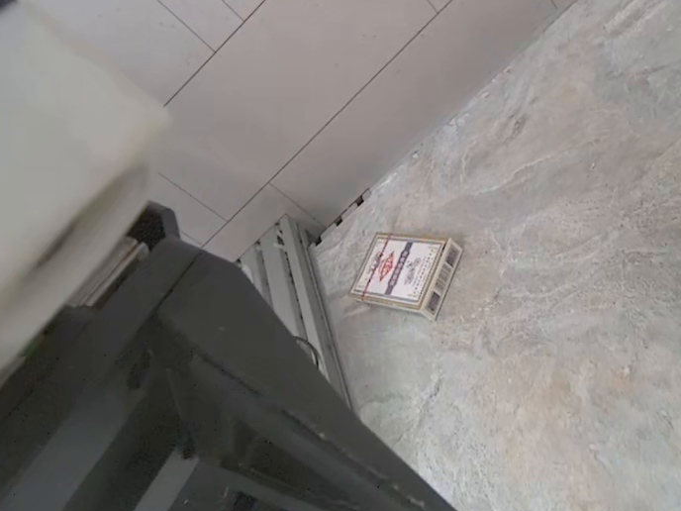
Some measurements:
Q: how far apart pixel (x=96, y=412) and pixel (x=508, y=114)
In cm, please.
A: 48.5
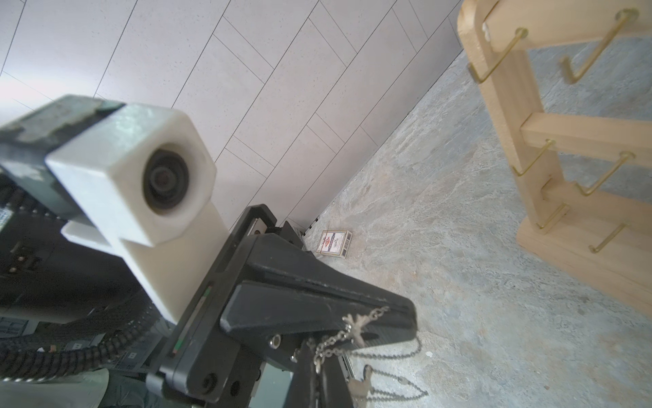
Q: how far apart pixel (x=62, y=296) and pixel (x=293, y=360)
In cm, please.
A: 13.3
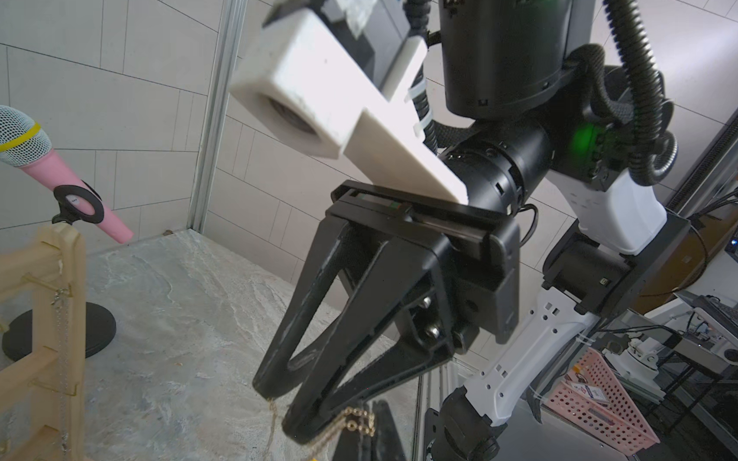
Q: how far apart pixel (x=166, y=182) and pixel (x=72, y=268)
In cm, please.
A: 57.7
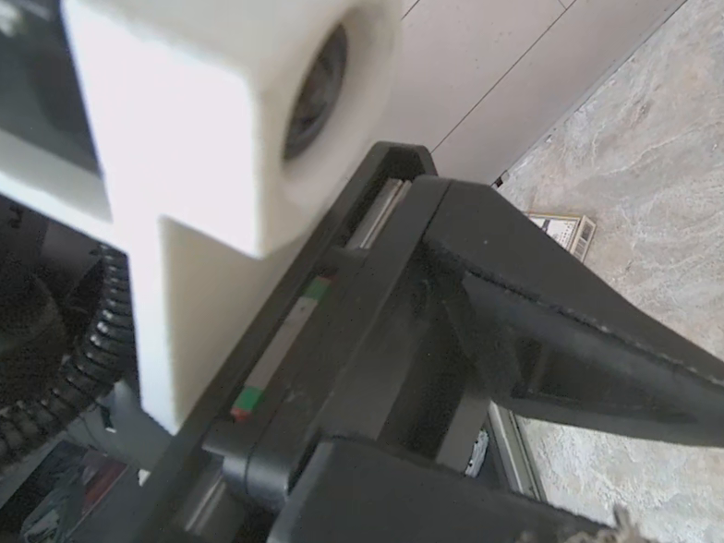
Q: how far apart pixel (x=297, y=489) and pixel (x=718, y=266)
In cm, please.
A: 39.1
